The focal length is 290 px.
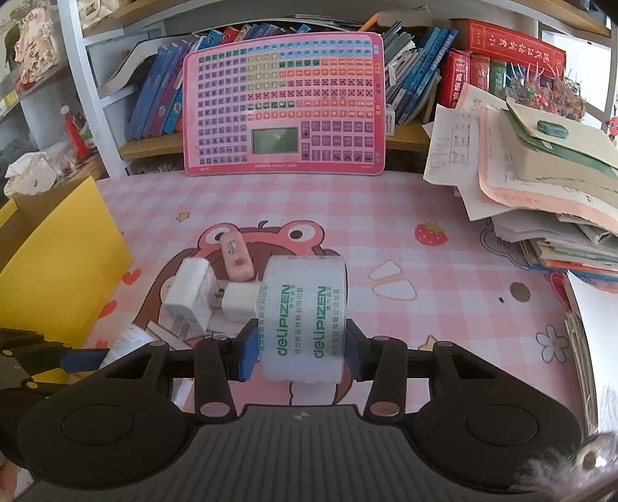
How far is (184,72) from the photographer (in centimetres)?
37.9

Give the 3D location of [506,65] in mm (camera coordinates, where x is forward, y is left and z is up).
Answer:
(331, -375, 345)

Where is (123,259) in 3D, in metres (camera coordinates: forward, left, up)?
(0.290, 0.203, -0.003)

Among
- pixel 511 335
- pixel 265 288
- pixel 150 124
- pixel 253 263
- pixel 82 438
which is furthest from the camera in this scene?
pixel 150 124

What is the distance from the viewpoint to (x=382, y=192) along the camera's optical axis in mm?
358

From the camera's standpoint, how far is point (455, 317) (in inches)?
8.54

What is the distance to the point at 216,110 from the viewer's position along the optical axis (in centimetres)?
39.5

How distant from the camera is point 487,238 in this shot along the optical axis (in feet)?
0.92

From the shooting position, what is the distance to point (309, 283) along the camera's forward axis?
13.8cm

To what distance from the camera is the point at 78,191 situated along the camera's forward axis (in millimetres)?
214

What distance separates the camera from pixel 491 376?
64 mm

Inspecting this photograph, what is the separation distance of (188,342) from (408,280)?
0.20 meters

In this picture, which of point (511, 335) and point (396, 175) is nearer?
point (511, 335)

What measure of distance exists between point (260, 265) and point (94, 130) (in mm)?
488

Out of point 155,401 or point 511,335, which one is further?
point 511,335

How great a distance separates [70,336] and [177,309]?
0.438 ft

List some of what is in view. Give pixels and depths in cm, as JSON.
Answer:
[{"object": "pink toy keyboard", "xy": [284, 104], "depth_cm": 37.5}, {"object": "coin", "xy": [520, 292], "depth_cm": 22.3}]

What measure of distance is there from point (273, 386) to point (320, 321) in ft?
0.32
